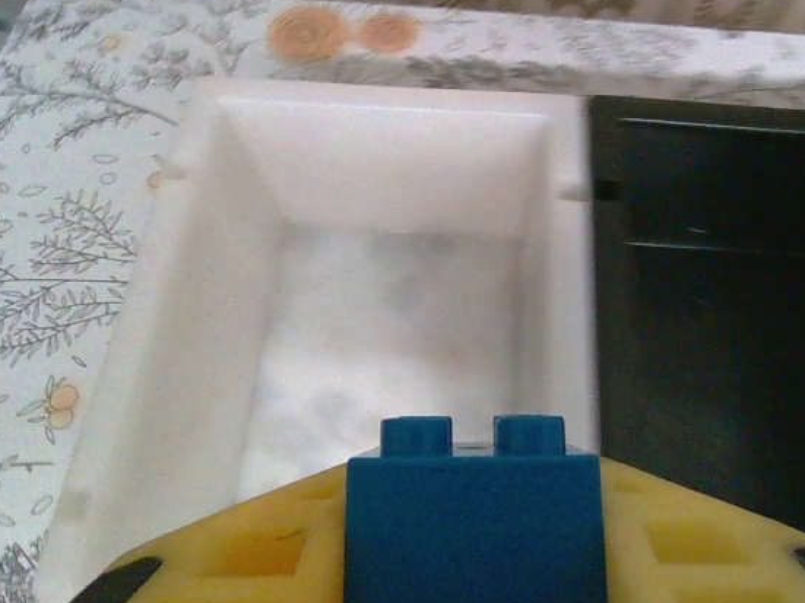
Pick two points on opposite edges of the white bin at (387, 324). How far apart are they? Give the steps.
Real span ≈ 12.1 cm
Opposite edges: (109, 346), (592, 328)
Apparent span = sqrt((592 - 109)^2 + (346 - 328)^2) = 483 px
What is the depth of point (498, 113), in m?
0.174
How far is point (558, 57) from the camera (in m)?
0.283
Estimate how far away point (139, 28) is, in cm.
28.6
